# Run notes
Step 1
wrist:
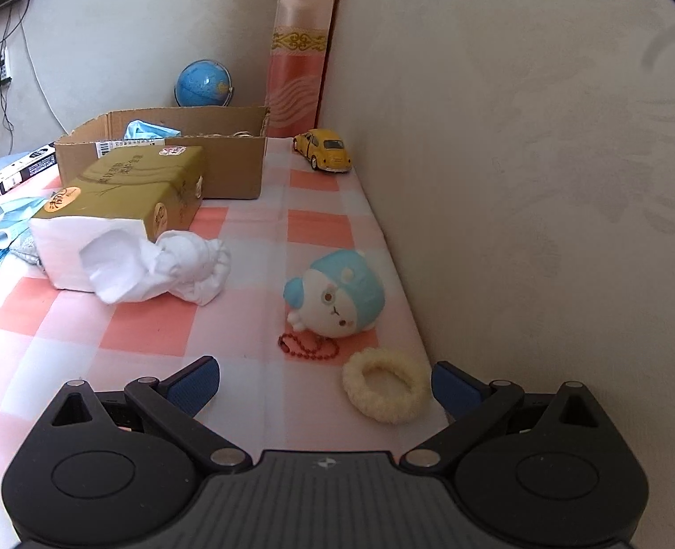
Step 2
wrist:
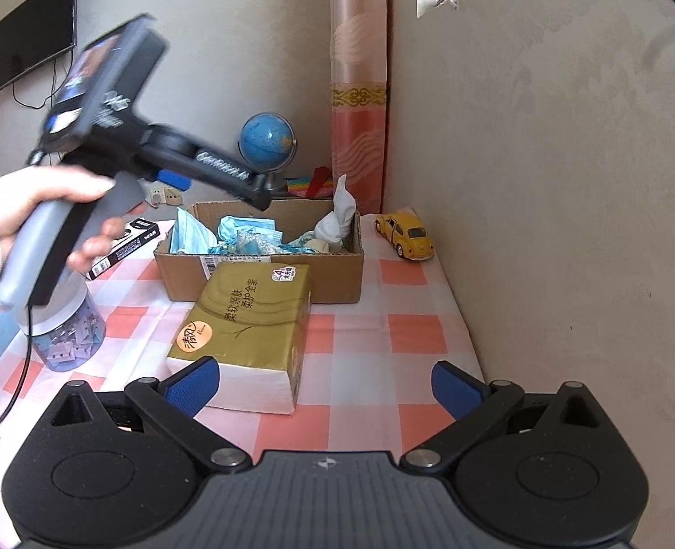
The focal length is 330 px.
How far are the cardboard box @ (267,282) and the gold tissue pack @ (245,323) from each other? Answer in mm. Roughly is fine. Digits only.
54
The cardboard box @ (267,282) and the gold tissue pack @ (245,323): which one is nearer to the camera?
gold tissue pack
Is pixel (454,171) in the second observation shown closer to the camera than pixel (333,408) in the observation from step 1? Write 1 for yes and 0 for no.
0
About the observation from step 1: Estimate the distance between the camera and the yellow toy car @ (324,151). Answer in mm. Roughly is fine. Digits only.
385
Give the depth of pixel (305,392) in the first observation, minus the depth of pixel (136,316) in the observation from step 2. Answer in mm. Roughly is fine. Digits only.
-181
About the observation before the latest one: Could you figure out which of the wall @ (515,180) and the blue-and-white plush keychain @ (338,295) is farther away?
blue-and-white plush keychain
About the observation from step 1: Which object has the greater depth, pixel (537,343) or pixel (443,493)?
pixel (537,343)
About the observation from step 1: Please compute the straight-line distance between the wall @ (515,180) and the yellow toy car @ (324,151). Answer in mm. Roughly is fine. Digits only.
291
